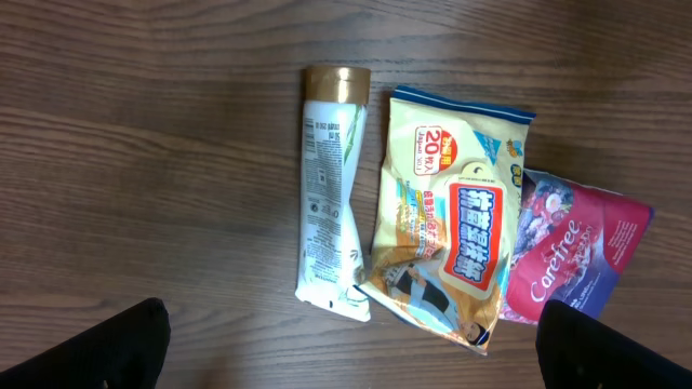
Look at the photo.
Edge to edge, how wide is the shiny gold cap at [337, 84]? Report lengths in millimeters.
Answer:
24 mm
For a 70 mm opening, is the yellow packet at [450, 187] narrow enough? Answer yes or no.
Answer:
no
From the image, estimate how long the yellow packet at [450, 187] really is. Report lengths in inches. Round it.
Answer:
7 in
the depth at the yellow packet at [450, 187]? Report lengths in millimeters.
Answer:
280 mm
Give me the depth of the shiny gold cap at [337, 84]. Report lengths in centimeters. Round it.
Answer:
25 cm
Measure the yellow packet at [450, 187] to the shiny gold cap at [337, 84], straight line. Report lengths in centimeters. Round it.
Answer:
12 cm
